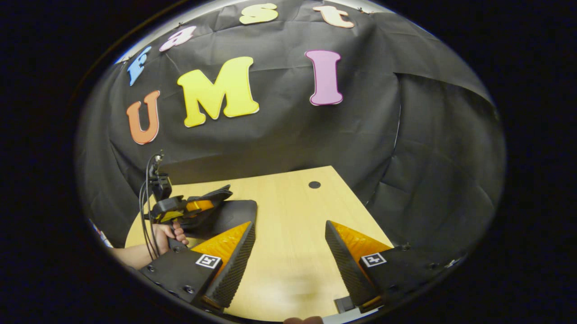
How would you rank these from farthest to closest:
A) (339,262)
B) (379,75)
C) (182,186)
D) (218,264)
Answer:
(182,186) → (379,75) → (339,262) → (218,264)

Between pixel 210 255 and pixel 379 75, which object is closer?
pixel 210 255

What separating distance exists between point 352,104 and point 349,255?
1.823 ft

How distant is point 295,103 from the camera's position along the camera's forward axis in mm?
445

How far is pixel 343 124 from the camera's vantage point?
516 mm

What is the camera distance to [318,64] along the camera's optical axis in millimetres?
363

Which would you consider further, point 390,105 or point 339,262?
point 390,105

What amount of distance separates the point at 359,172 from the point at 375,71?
0.576 metres

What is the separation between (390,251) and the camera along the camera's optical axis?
0.065m

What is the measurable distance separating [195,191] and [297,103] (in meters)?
0.576

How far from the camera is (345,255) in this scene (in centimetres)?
8.0

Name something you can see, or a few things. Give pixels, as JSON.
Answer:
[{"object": "jeans", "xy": [238, 211]}]

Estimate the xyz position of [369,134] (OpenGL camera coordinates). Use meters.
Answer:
(0.362, 0.161, -0.569)

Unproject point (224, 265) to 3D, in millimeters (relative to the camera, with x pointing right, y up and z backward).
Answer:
(-44, -77, -67)

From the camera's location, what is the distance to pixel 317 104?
454 millimetres

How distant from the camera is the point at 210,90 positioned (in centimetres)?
35.4

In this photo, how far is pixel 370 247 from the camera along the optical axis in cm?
8.3

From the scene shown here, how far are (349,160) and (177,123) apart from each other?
0.748m
